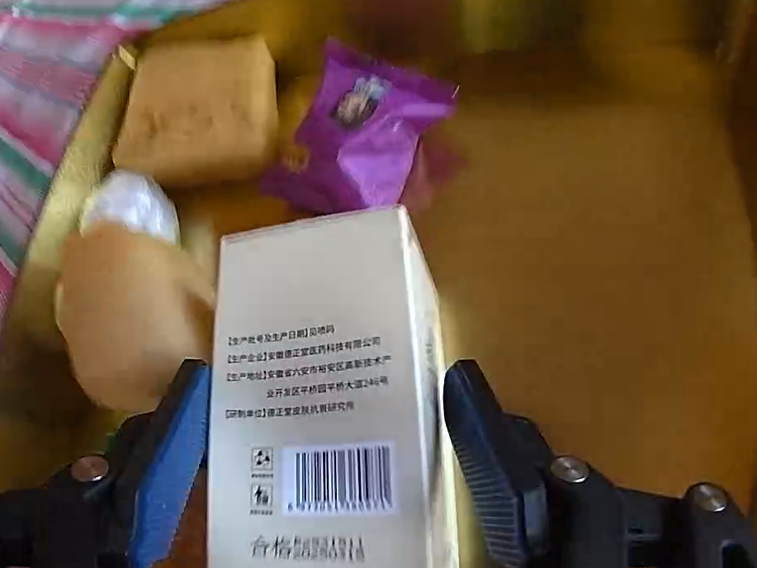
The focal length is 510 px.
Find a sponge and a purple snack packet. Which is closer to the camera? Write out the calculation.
Sponge: at (204, 116), depth ~ 19.7 cm
Purple snack packet: at (355, 143), depth ~ 16.3 cm
Comparison: 16.3 < 19.7
Closer to the camera: purple snack packet
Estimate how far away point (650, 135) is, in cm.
15.1
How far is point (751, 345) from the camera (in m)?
0.112
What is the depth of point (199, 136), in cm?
19.5
